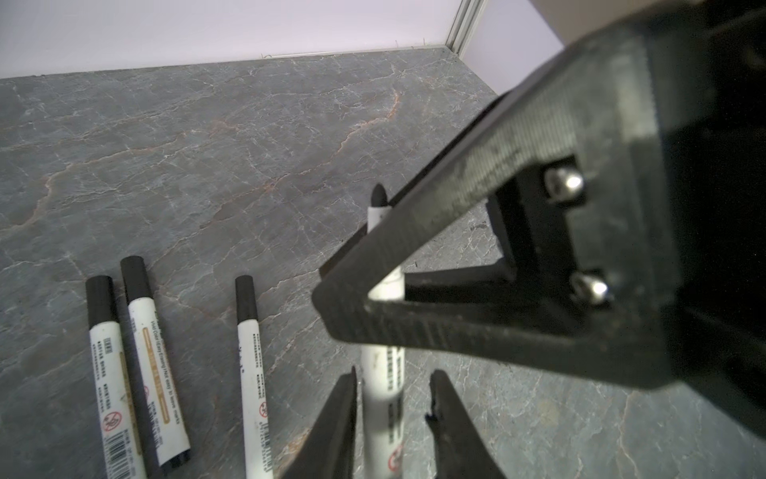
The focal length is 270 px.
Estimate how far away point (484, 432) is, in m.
0.213
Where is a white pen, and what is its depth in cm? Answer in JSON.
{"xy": [118, 428], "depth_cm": 15.1}
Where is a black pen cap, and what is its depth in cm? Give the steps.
Pixel: (243, 283)
Endpoints: (243, 275), (247, 319)
Apparent span = √((247 − 243)² + (319 − 275)²) = 44 px
True span ≈ 3.2 cm
Distance from the camera = focal length × true span / apparent span = 270 × 3.2 / 44 = 19.6 cm
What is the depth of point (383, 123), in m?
0.377
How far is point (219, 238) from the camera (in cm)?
23.4
